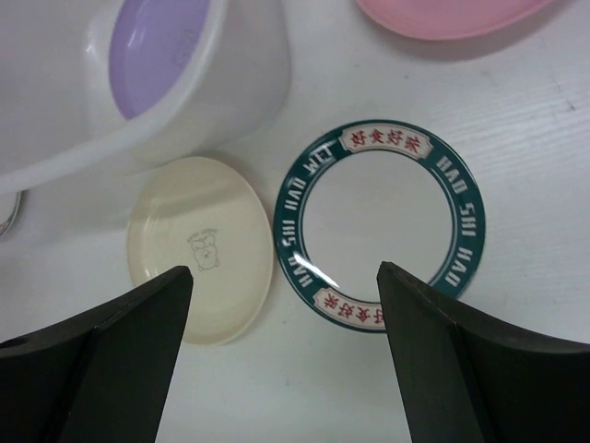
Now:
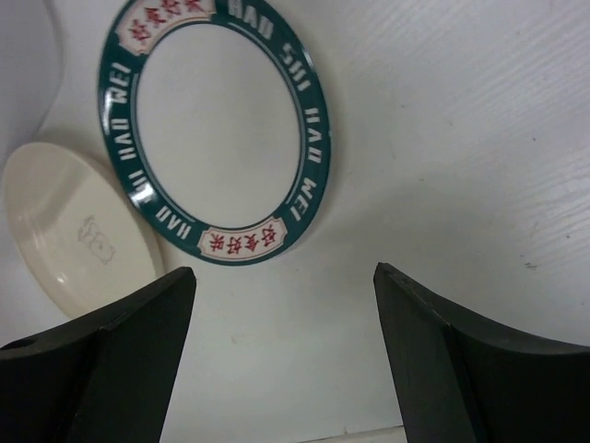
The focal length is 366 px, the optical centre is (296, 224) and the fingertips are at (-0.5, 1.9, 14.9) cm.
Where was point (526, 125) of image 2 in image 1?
out of view
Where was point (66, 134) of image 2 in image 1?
[237, 163]
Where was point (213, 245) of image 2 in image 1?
[326, 303]
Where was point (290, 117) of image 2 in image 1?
[444, 245]
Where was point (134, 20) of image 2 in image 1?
[360, 131]
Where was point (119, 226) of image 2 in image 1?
[238, 249]
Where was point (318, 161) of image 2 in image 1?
[454, 284]
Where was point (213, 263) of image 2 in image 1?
[322, 316]
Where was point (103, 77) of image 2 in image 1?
[309, 150]
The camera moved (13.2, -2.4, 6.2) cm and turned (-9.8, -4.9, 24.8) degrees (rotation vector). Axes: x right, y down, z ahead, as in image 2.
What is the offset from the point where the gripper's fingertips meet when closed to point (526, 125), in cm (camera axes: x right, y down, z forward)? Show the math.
Match in image 1: out of view, so can't triangulate
Depth by eye ≈ 17.0 cm
Right of the camera ≈ 10.9 cm
Down from the camera ≈ -4.6 cm
Offset = (right, down, depth) - fingertips = (10.9, -4.6, 17.0) - (-0.5, 1.9, 14.9) = (11.4, -6.5, 2.1) cm
Between the fingers? no
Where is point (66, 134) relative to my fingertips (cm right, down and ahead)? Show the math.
Match in image 1: (237, 163)
Lens distortion: small
Corrected for the turn = (237, 163) rotated by (9.8, 4.9, -24.8) degrees = (232, 124)
Shift in x = 232 - 66 = 166 px
Pixels from centre = 232 - 296 = -64 px
Depth = (focal length * move right - pixels from centre * move ahead) / shift = (366 * 13.2 - (-64) * 6.2) / 166 = (4831.2 - (-396.8)) / 166 = 5228 / 166 = 31.5 cm
Right of the camera ≈ -20.1 cm
Down from the camera ≈ -7.9 cm
Offset = (right, down, depth) - fingertips = (-20.1, -7.9, 31.5) - (-0.5, 1.9, 14.9) = (-19.6, -9.8, 16.6) cm
Between the fingers? no
